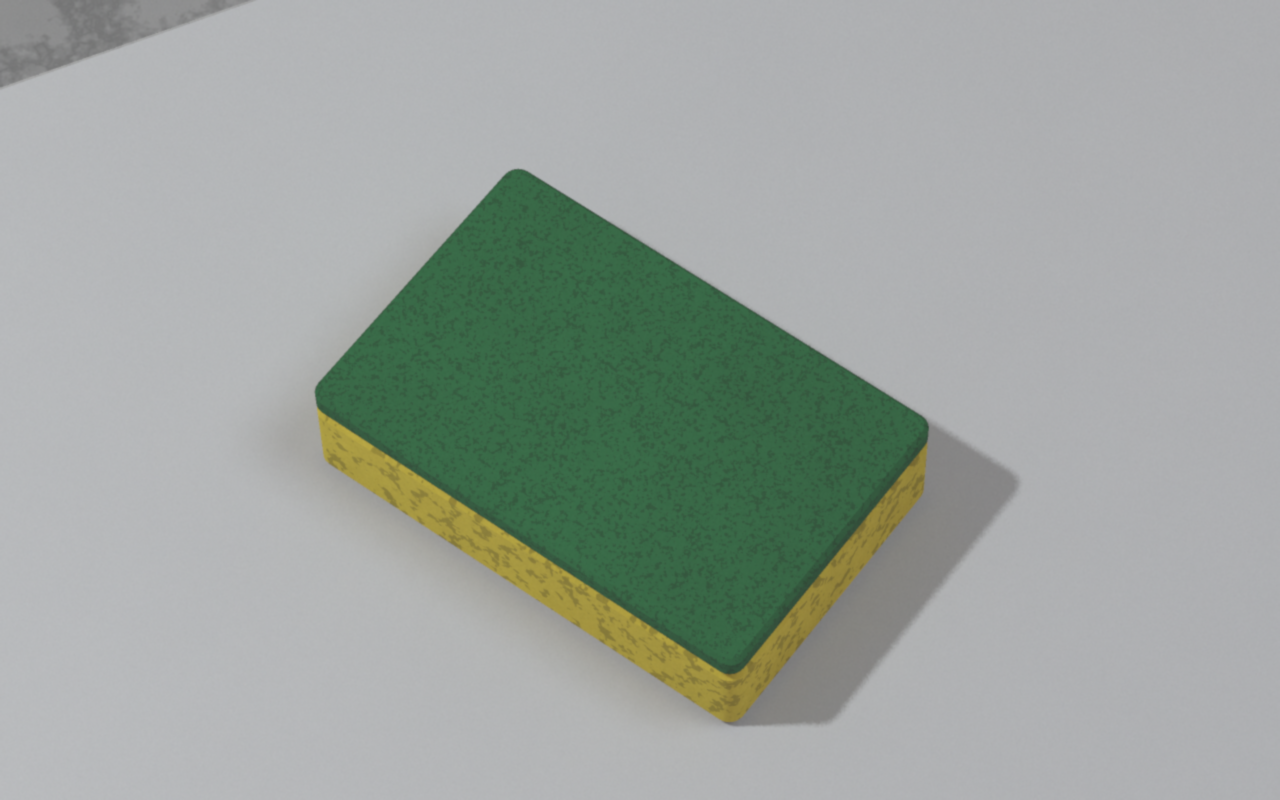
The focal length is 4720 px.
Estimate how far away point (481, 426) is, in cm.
99.3
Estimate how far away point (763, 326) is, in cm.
100.4
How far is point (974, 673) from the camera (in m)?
0.994
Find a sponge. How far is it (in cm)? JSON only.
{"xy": [623, 442], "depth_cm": 99.0}
